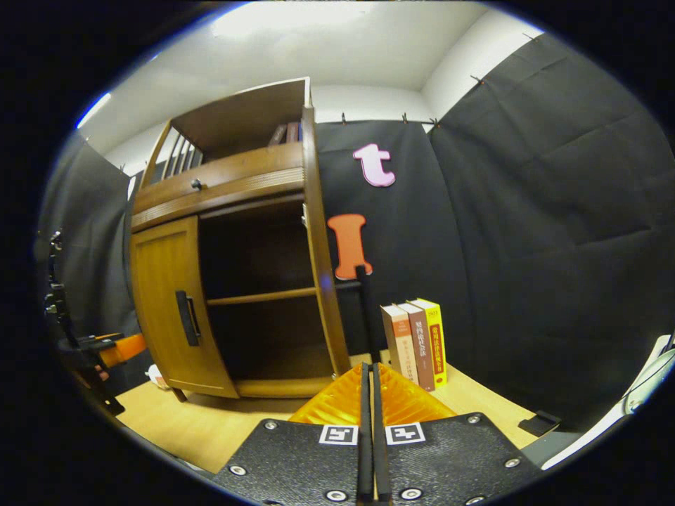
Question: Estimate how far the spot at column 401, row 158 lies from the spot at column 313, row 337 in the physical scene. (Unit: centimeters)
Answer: 108.8

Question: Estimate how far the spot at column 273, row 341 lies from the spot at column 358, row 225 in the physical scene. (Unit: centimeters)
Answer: 68.0

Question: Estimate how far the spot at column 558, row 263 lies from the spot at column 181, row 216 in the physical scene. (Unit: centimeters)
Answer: 118.5

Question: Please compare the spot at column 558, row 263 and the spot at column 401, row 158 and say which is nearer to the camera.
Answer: spot at column 558, row 263

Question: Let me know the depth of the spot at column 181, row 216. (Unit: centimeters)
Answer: 48.3

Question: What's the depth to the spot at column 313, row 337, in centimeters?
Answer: 81.8

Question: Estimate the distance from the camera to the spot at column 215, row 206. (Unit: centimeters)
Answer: 48.8

